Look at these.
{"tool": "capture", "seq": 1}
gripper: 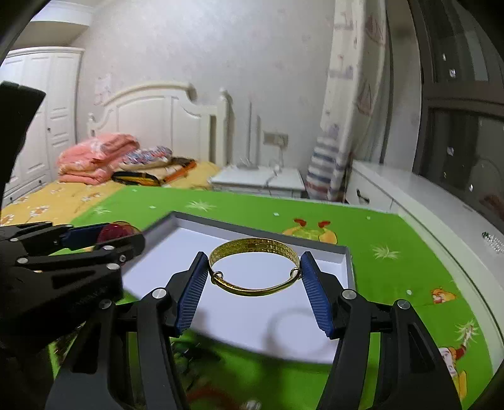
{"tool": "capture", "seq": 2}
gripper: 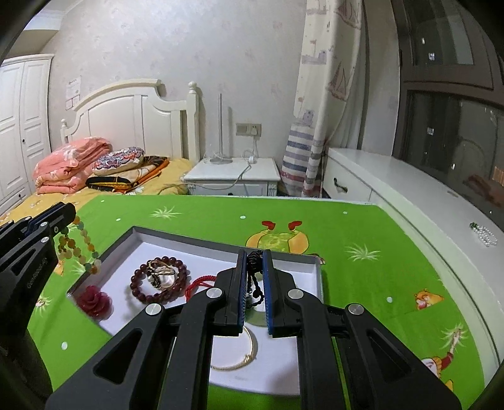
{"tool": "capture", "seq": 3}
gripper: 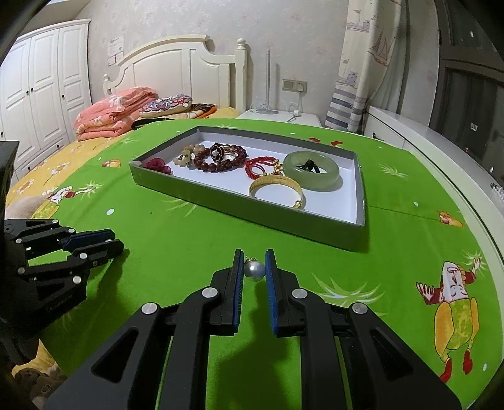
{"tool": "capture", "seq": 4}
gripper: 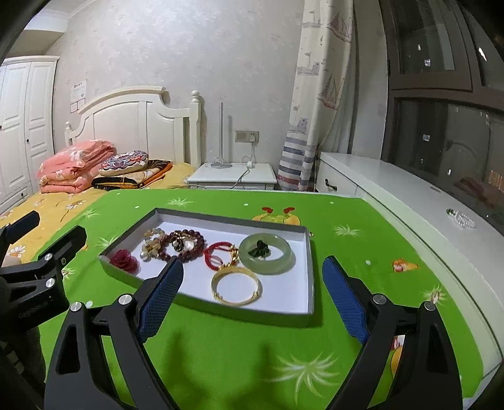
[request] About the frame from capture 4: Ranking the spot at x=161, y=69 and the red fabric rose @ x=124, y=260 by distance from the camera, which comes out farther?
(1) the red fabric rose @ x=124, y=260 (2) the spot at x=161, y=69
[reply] 2
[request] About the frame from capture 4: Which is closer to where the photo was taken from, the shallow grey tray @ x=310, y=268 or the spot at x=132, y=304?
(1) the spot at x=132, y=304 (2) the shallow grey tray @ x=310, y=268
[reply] 1
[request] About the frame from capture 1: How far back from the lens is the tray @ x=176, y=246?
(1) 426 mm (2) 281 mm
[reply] 2
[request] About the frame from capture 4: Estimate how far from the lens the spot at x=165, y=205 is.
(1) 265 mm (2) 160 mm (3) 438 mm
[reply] 3
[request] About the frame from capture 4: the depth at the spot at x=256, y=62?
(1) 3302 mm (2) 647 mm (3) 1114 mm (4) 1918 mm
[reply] 3
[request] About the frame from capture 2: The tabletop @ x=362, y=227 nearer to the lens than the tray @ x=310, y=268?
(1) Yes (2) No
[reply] 2
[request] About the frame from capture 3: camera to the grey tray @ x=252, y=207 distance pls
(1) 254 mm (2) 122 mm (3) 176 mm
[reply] 3
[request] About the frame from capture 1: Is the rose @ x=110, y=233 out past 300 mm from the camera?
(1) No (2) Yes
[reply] 1
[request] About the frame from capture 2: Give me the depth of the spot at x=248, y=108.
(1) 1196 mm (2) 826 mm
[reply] 1
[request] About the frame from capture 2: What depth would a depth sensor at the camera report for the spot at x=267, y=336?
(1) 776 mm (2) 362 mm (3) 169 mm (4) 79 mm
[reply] 3
